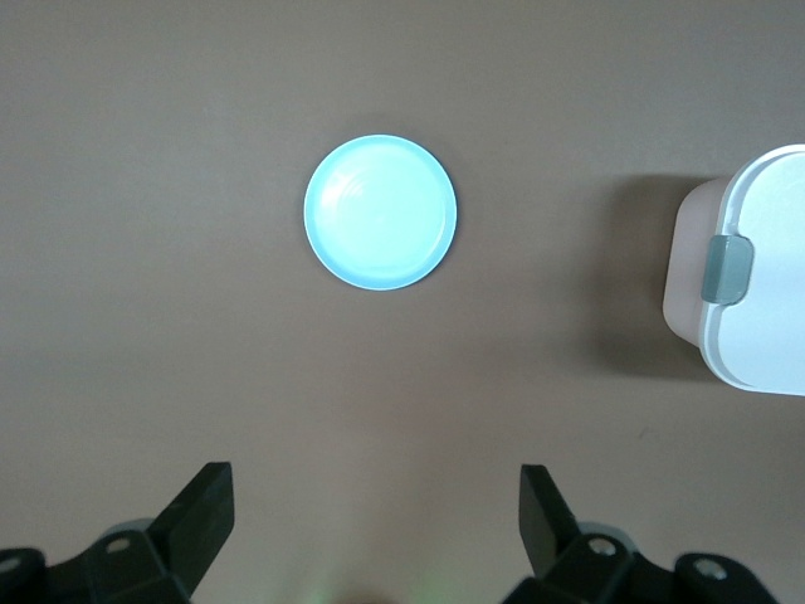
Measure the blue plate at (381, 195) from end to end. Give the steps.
True span ≈ 18.6 cm
Edge pixels: (380, 135), (380, 290)
Span in pixels = 290 - 135 = 155 px
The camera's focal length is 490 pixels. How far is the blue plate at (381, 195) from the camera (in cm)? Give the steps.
Distance = focal length * true span / span in pixels = 490 * 18.6 / 155 = 58.8 cm
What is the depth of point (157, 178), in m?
0.610
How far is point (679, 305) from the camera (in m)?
0.559
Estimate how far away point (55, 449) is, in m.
0.682
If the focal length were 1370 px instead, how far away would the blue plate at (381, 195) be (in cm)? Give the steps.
Distance = focal length * true span / span in pixels = 1370 * 18.6 / 155 = 164.4 cm
